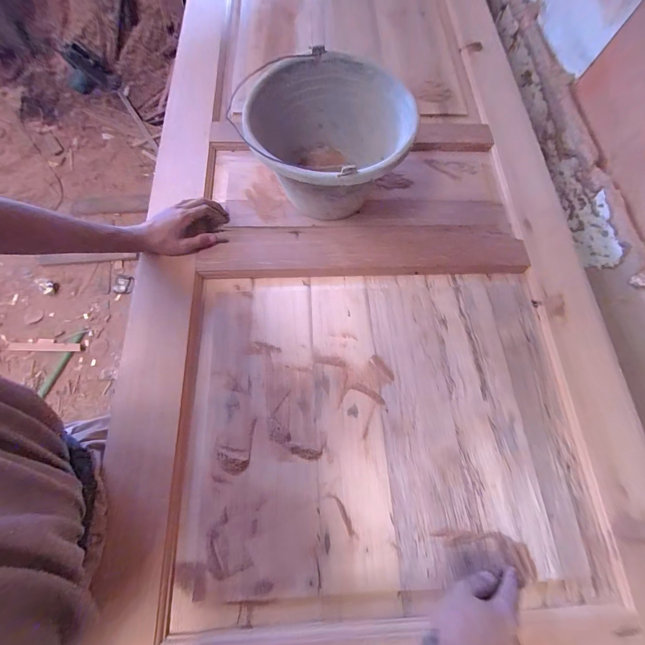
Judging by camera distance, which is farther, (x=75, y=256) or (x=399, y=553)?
(x=75, y=256)

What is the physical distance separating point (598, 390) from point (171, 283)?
75.6 cm

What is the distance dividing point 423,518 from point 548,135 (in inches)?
37.93

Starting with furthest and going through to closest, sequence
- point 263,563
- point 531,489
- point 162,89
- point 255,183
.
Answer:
point 162,89 → point 255,183 → point 531,489 → point 263,563

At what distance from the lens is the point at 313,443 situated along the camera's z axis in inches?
16.87

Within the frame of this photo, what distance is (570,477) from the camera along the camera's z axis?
432 mm

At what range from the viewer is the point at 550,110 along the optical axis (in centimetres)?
76.0

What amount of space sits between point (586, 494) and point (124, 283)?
191.8 centimetres

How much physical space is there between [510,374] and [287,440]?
0.368m

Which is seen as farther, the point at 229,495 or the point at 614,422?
the point at 614,422

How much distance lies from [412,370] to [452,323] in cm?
11.5

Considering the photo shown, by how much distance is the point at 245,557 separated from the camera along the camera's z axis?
15.01 inches

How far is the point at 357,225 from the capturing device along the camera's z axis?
21.75 inches

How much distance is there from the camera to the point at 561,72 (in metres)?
0.721

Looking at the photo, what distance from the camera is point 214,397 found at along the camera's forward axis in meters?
0.446

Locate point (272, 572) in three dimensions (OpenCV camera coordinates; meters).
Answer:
(-0.066, 0.329, 0.376)

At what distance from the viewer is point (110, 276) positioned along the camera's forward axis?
5.397ft

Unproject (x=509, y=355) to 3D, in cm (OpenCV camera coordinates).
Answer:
(30.7, 5.3, 46.9)

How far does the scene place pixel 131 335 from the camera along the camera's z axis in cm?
50.0

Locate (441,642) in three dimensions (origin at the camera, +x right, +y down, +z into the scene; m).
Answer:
(0.118, 0.317, 0.283)

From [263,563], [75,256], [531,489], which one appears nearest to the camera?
[263,563]

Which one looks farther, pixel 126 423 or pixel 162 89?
pixel 162 89

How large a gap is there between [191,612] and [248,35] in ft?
3.918
